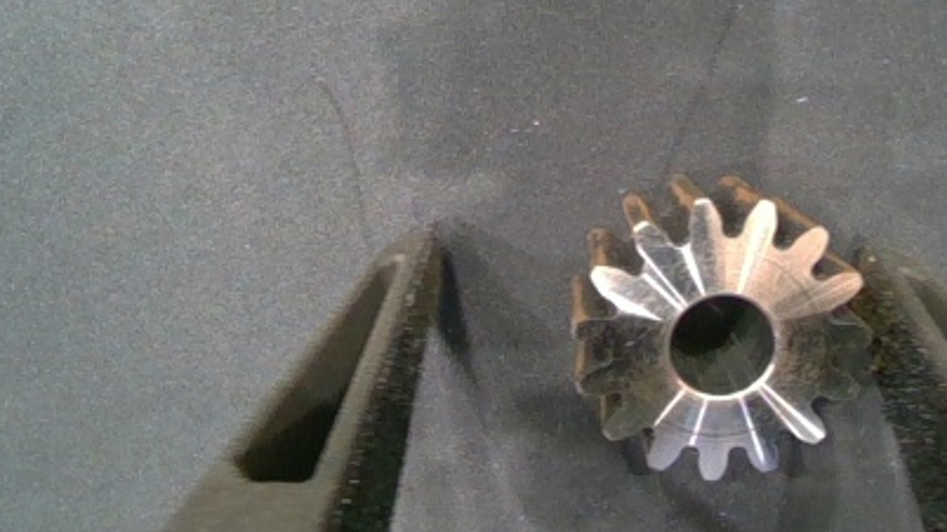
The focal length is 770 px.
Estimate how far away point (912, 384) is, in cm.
10.1
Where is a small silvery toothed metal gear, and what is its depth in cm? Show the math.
Pixel: (719, 333)
Edge pixels: (720, 182), (720, 476)
Size in pixels = 476 - 182 = 294 px
Real size: about 4.7 cm
Distance from the camera = focal length * real size / size in pixels = 770 * 4.7 / 294 = 12.3 cm
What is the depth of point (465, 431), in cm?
13.8
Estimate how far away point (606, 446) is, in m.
0.139
